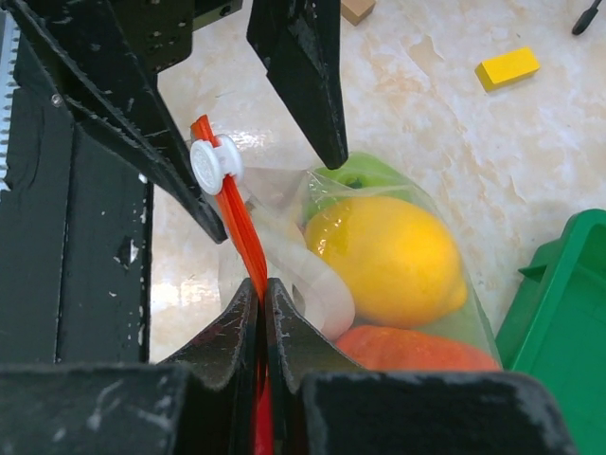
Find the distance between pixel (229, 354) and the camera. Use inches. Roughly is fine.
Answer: Roughly 3 in.
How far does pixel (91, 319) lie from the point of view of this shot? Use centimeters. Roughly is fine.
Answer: Around 30 cm.
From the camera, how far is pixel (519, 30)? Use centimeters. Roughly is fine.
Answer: Somewhere near 40 cm.
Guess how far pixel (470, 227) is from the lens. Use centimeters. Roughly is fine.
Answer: 35 cm.
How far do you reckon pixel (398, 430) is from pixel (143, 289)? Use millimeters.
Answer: Around 307 mm.
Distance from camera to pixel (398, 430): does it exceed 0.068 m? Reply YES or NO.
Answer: NO
